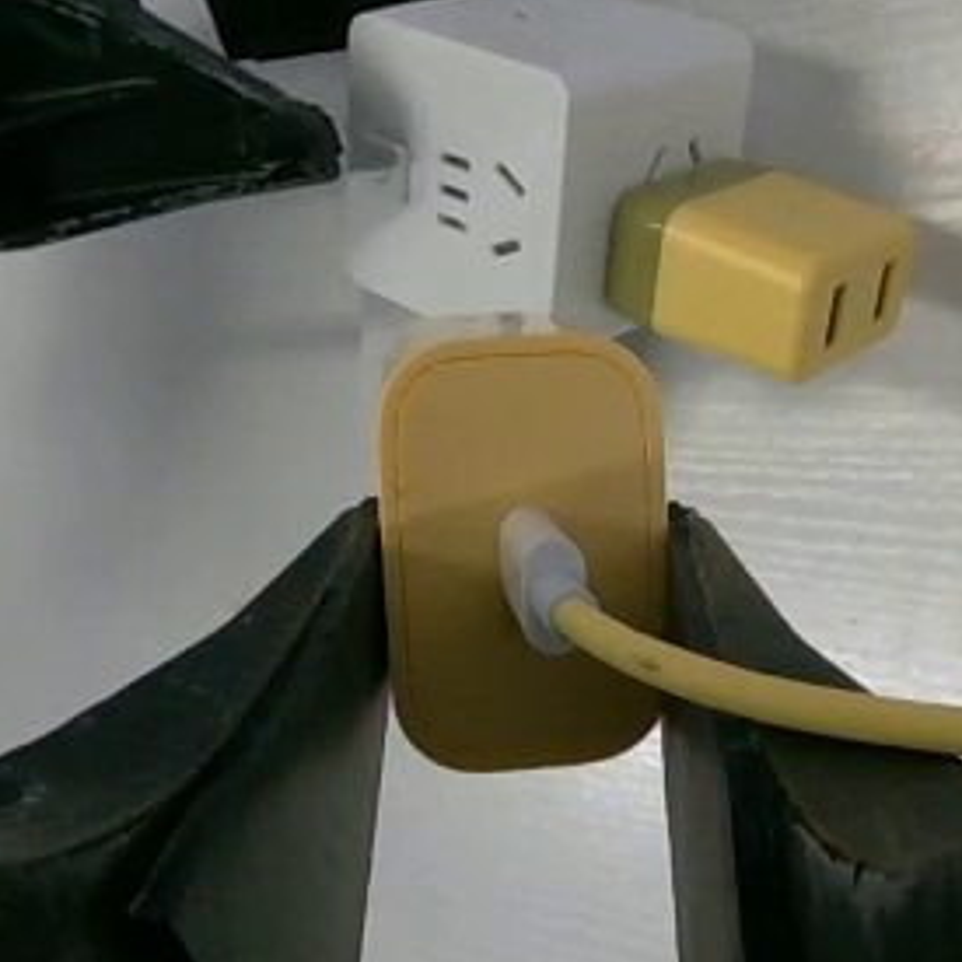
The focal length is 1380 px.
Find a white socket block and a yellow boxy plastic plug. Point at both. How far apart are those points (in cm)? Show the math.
White socket block: pixel (515, 110), depth ≈ 24.5 cm
Yellow boxy plastic plug: pixel (746, 260), depth ≈ 24.1 cm
Difference across the image ≈ 4.9 cm
Depth difference = 24.5 - 24.1 = 0.4 cm
Total distance = √(difference across the image² + depth difference²) = √(4.9² + 0.4²) = 4.9 cm
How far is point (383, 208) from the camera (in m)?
0.276
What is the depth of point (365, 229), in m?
0.282
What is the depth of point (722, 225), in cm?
24.5
